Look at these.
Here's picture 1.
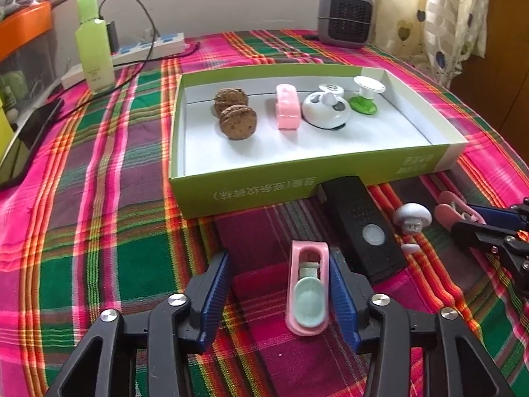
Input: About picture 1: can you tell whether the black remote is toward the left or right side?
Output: right
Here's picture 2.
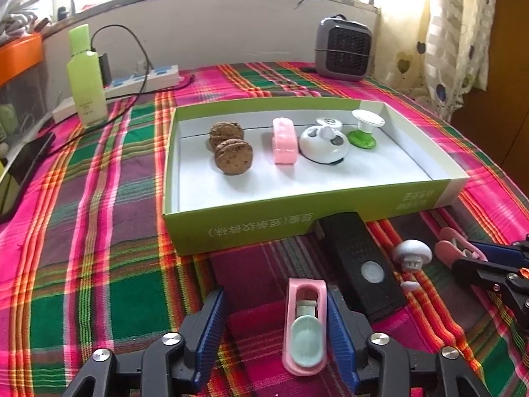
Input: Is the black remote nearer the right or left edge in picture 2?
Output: right
